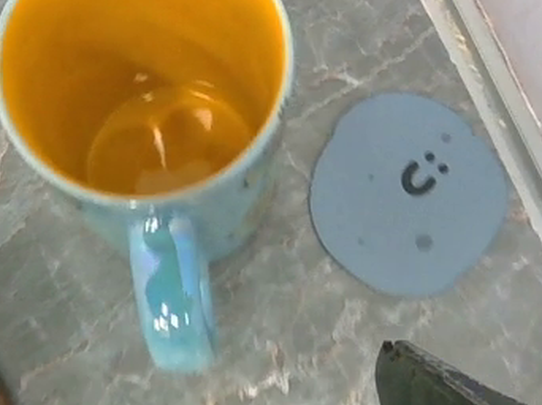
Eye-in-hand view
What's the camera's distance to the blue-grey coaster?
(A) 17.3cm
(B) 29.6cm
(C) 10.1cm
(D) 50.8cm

B

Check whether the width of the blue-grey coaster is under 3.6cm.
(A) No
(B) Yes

A

